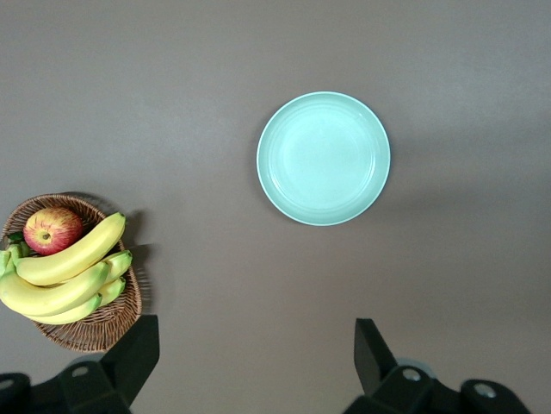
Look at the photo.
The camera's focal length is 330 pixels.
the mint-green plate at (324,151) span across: 20 centimeters
